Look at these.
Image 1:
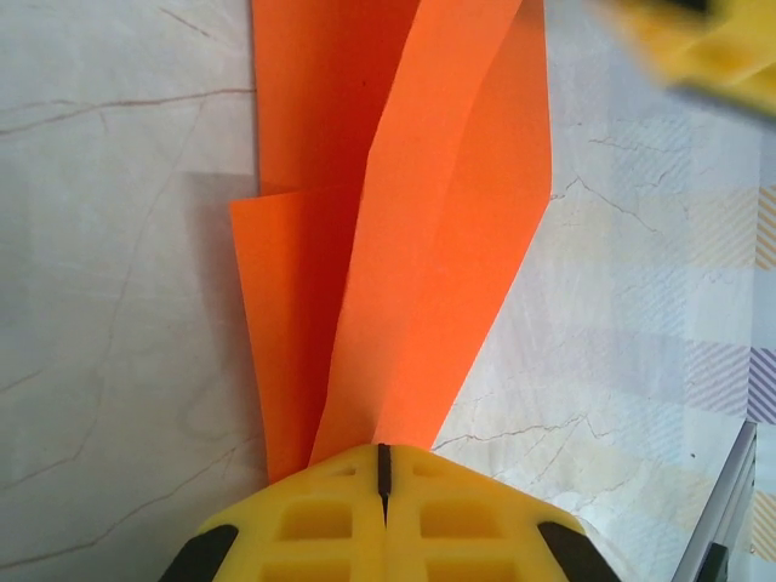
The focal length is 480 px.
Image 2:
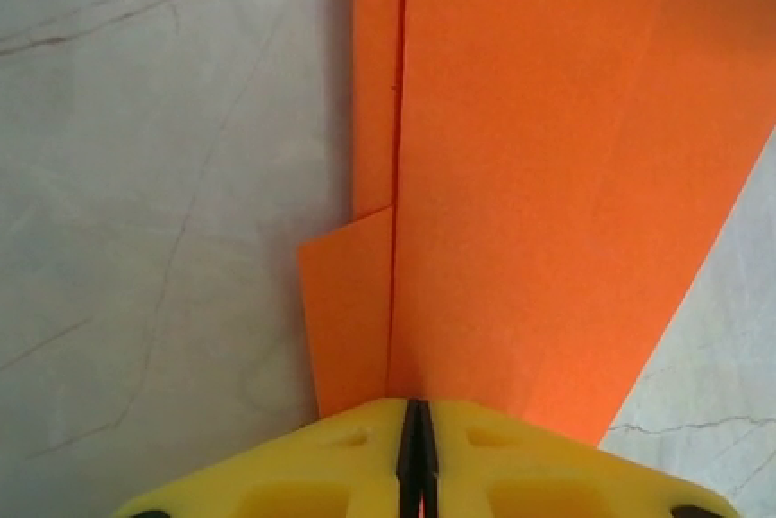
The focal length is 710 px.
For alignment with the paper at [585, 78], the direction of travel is right.
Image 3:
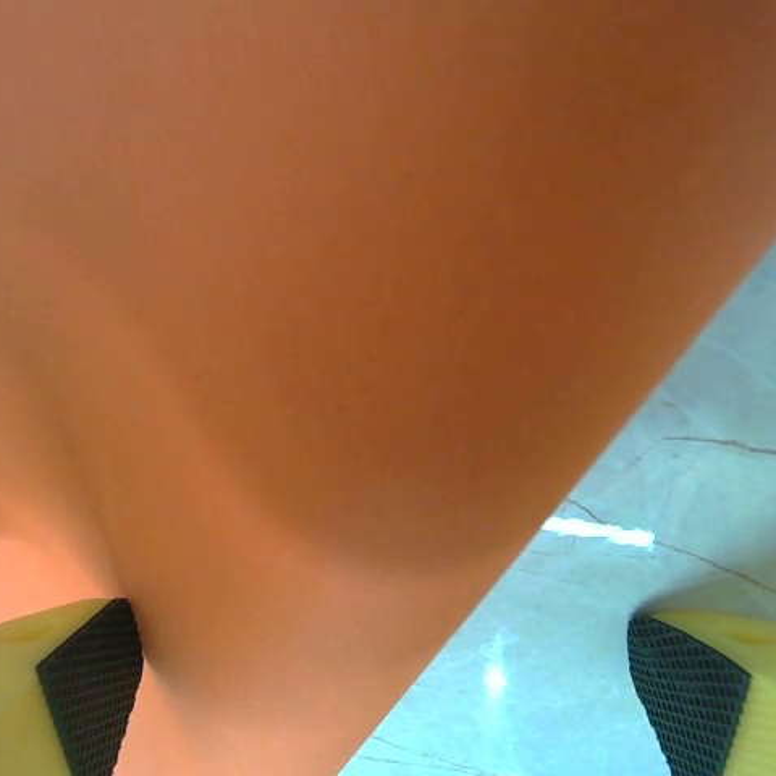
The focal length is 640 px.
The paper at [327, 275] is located six centimetres from the end effector's fingertips.
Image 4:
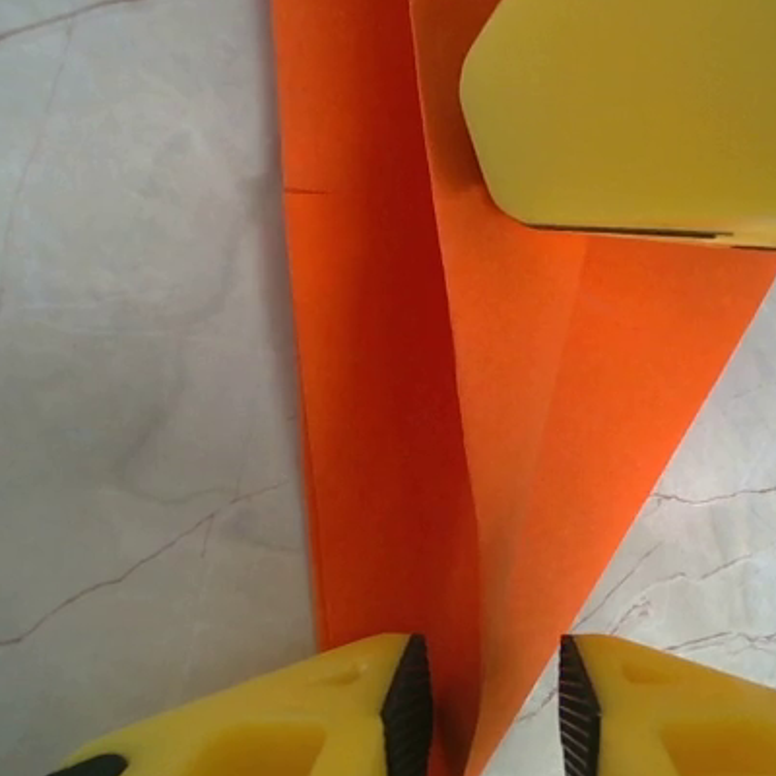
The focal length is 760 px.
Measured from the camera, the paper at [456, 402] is ten centimetres away.
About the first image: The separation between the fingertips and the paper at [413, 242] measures five centimetres.
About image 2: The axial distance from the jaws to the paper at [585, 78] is three centimetres.
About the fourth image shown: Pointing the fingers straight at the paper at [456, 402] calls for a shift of zero centimetres left and three centimetres up.
